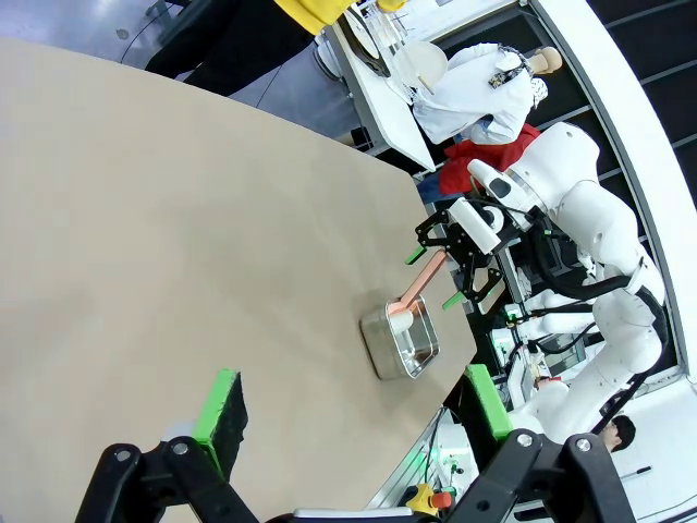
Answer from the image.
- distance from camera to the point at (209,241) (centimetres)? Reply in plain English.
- From the lens, the point at (209,241) is about 40.3 centimeters away.
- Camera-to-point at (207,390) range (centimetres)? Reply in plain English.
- The z-distance from the camera to the point at (207,390) is 33.3 centimeters.
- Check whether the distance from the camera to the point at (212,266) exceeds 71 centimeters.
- nope
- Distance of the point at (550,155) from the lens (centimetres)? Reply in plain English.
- The camera is separated from the point at (550,155) by 49.5 centimeters.
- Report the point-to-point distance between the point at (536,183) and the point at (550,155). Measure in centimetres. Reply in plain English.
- Between the point at (536,183) and the point at (550,155), the distance is 4.8 centimeters.
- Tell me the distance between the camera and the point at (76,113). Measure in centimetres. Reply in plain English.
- The camera is separated from the point at (76,113) by 29.4 centimeters.
